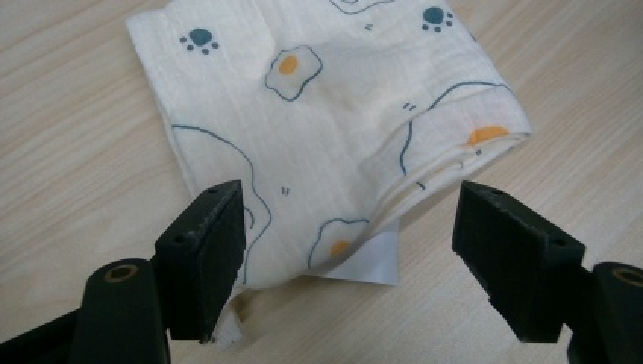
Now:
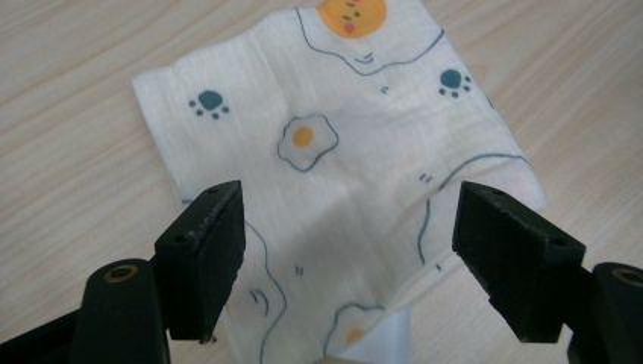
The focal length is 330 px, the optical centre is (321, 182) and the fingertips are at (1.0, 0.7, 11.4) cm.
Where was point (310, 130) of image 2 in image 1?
[295, 58]
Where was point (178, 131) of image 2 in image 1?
[169, 64]
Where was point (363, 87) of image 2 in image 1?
[348, 24]
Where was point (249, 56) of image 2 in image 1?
out of view
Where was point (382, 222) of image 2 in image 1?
[367, 146]
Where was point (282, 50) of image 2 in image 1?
out of view
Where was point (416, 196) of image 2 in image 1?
[400, 122]
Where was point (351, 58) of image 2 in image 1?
out of view
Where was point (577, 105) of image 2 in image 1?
[560, 42]
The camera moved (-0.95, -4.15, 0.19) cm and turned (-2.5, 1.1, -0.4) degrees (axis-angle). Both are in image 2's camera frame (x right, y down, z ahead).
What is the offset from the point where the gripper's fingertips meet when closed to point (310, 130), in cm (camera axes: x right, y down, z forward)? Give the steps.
In image 1: (295, 58)
Lens distortion: small
Corrected for the turn = (295, 58) rotated by (2.5, -1.1, 0.4) degrees = (289, 41)
Disparity in y = 41 - 130 = -89 px
Pixels from centre = 41 - 182 = -141 px
Depth = (focal length * move down - pixels from centre * move ahead) / disparity = (330 * (-4.15) - (-141) * 0.19) / (-89) = (-1369.5 - (-26.79)) / (-89) = -1342.71 / (-89) = 15.1 cm
Right of the camera = (x - centre x) * depth / focal length = (310 - 321) * 15.1 / 330 = -0.5 cm
Down from the camera = (y - centre y) * depth / focal length = (130 - 182) * 15.1 / 330 = -2.4 cm
Offset = (right, down, depth) - fingertips = (-0.5, -2.4, 15.1) - (1.0, 0.7, 11.4) = (-1.5, -3.1, 3.7) cm
Would the fingertips close on that exact spot? no
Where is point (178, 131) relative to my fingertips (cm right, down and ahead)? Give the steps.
In image 1: (169, 64)
Lens distortion: small
Corrected for the turn = (169, 64) rotated by (2.5, -1.1, 0.4) degrees = (159, 45)
Disparity in y = 45 - 131 = -86 px
Pixels from centre = 45 - 182 = -137 px
Depth = (focal length * move down - pixels from centre * move ahead) / disparity = (330 * (-4.15) - (-137) * 0.19) / (-86) = (-1369.5 - (-26.03)) / (-86) = -1343.47 / (-86) = 15.6 cm
Right of the camera = (x - centre x) * depth / focal length = (178 - 321) * 15.6 / 330 = -6.8 cm
Down from the camera = (y - centre y) * depth / focal length = (131 - 182) * 15.6 / 330 = -2.4 cm
Offset = (right, down, depth) - fingertips = (-6.8, -2.4, 15.6) - (1.0, 0.7, 11.4) = (-7.8, -3.1, 4.2) cm
Would the fingertips close on that exact spot? no
